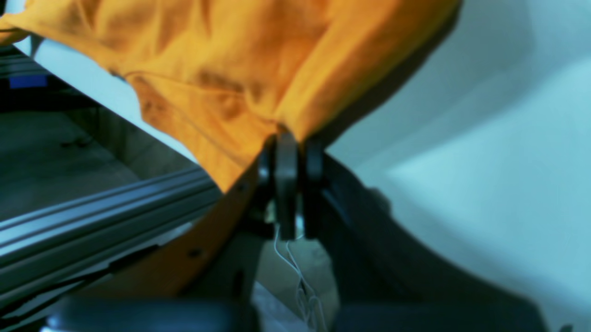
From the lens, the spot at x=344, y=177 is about 0.086 m away.
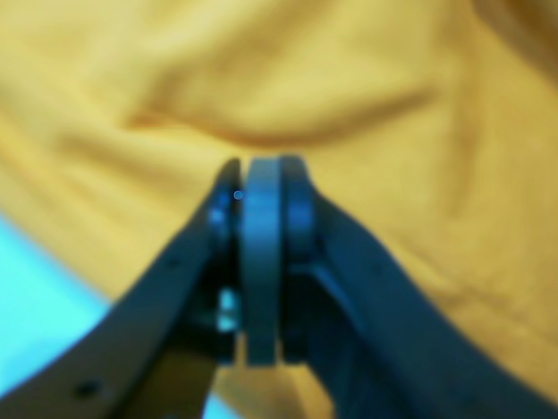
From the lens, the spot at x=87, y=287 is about 0.177 m away.
